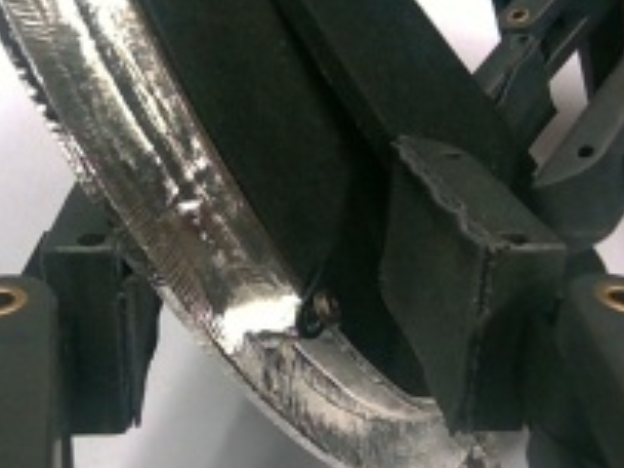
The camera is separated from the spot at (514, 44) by 16.9 centimeters.
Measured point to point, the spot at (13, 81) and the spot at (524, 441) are 17.7 centimeters apart.
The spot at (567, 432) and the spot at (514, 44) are 11.8 centimeters apart.
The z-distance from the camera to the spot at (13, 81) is 19.8 centimeters.
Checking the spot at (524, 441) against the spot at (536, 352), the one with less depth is the spot at (536, 352).
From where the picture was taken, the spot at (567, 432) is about 7.4 centimeters away.
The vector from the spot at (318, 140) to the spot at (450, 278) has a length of 2.6 centimeters.
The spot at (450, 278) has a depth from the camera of 8.5 centimeters.
